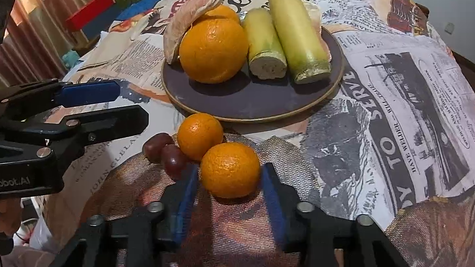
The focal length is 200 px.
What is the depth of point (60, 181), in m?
0.062
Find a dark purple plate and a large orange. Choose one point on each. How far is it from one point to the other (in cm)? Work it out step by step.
Dark purple plate: pixel (253, 102), depth ≈ 17.5 cm
Large orange: pixel (214, 51), depth ≈ 15.8 cm
Difference in the image plane ≈ 5.2 cm
Depth difference = 17.5 − 15.8 = 1.7 cm
Distance = √(difference in the image plane² + depth difference²) = √(5.2² + 1.7²) = 5.5 cm
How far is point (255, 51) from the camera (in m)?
0.172
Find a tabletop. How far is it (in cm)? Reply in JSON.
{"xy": [398, 98], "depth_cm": 14.3}
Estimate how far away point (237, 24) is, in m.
0.167
